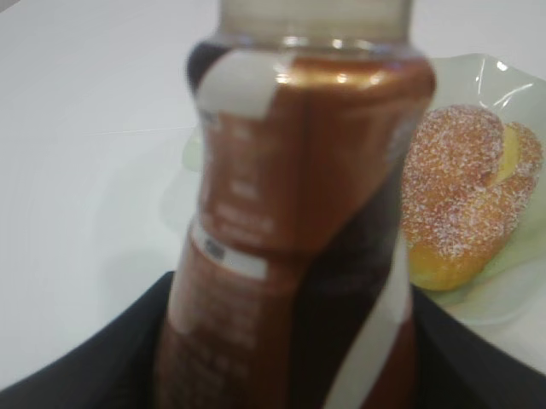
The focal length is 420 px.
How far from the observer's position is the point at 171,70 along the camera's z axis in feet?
1.431

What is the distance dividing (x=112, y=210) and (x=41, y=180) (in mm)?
69

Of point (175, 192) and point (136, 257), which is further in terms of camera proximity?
point (175, 192)

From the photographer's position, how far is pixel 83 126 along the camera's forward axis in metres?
0.349

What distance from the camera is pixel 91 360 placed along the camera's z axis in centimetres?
7.5

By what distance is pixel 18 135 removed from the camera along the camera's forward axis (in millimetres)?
342

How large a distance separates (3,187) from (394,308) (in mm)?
281

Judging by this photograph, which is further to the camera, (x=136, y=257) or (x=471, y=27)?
(x=471, y=27)

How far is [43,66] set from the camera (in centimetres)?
46.4

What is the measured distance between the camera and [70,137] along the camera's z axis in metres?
0.335

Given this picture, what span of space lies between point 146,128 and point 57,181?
0.268 feet

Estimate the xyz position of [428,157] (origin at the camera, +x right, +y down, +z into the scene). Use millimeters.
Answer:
(67, -15, 182)

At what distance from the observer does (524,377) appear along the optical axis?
0.070 metres

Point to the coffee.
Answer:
(290, 214)

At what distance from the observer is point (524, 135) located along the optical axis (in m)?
0.195

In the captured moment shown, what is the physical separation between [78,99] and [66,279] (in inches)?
9.10

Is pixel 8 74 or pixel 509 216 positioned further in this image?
pixel 8 74

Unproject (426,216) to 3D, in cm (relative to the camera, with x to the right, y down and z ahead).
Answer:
(6.3, 1.0, 17.4)
